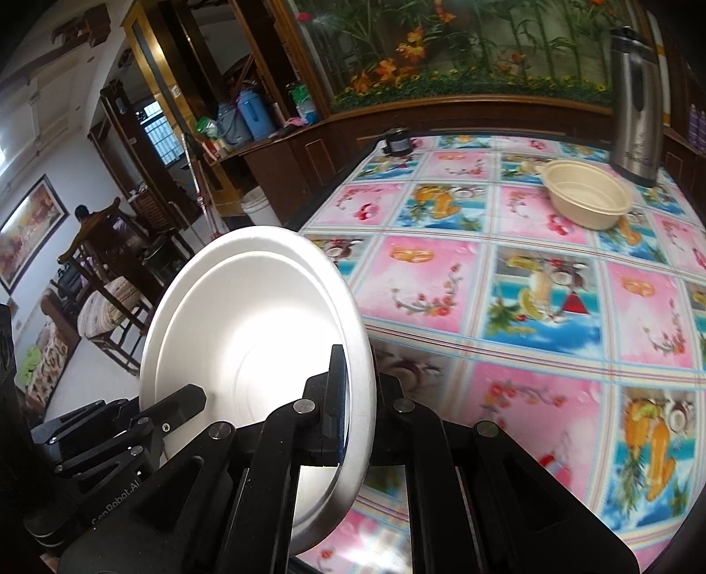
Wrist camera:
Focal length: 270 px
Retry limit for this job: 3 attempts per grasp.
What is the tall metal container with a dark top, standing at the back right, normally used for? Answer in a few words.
Keeping drinks hot or cold
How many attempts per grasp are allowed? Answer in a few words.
3 attempts
Checking: how far is the point near column 529, row 308 from the small dark jar near column 397, row 141?
44.9 cm
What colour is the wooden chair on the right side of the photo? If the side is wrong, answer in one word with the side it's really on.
Left
Which is closest to the camera between the small dark jar near column 397, row 141 and the point near column 529, row 308?
The point near column 529, row 308
Which has the larger distance to the camera, point column 142, row 302 or point column 547, row 202?
Point column 142, row 302
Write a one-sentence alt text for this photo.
A black gripper holds a white bowl beside a table with a colourful patterned cloth in a home.
